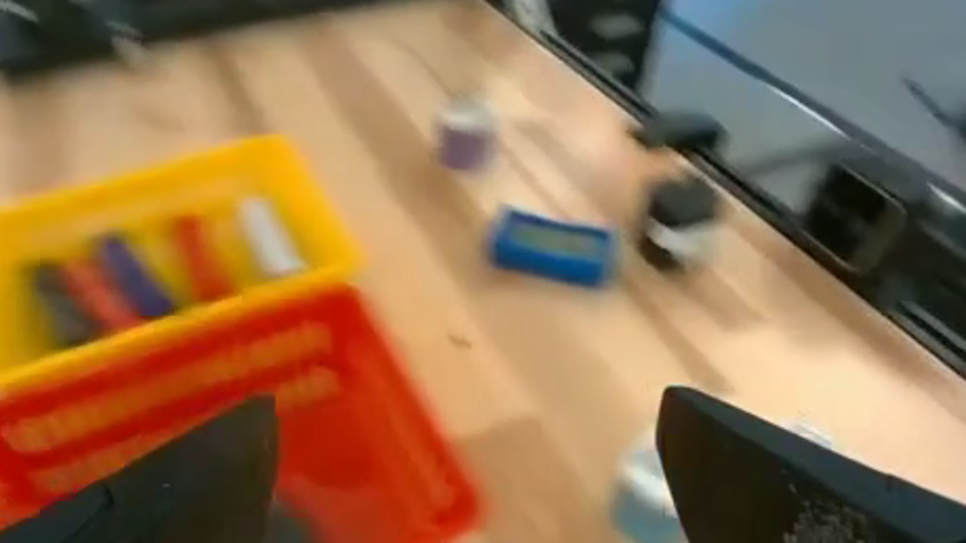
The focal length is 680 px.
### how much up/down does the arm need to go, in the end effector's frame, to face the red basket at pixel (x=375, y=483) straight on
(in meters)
0.106 down

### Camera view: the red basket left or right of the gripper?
left

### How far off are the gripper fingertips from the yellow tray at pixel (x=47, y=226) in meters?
0.287

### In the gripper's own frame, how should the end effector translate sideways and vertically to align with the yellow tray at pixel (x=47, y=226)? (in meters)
0.186 left and 0.023 down

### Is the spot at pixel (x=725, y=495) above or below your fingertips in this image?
below

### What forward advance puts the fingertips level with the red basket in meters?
0.133

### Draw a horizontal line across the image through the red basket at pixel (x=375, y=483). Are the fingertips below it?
no

